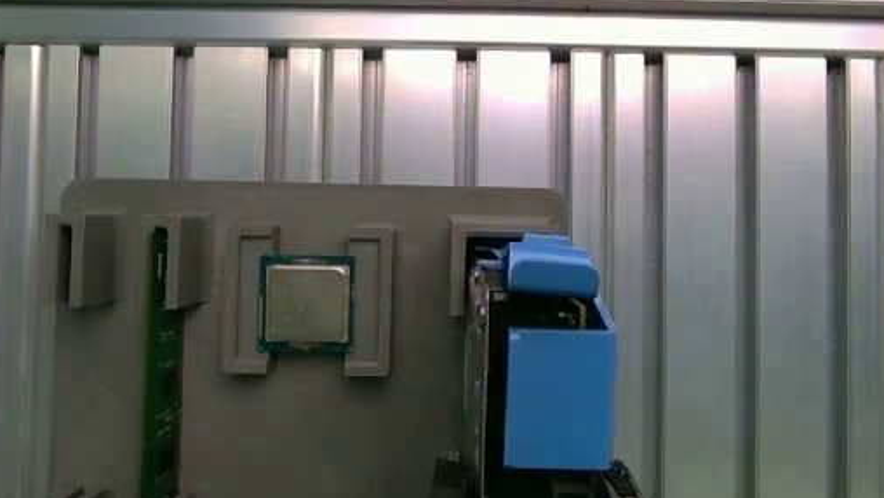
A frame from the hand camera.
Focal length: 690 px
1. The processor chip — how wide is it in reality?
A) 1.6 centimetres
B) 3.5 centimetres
B
